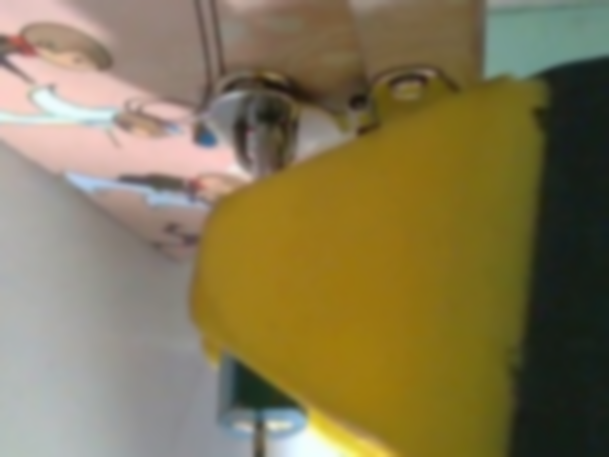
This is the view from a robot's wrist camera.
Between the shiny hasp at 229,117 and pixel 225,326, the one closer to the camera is pixel 225,326.
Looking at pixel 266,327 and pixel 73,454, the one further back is pixel 73,454.
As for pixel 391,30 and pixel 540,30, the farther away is pixel 540,30.
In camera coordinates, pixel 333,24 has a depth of 8.7 centimeters.
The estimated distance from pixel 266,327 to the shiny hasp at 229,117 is 4.7 centimeters.
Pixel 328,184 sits 7.2 centimeters from the camera.
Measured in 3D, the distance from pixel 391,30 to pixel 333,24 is 0.6 centimeters.
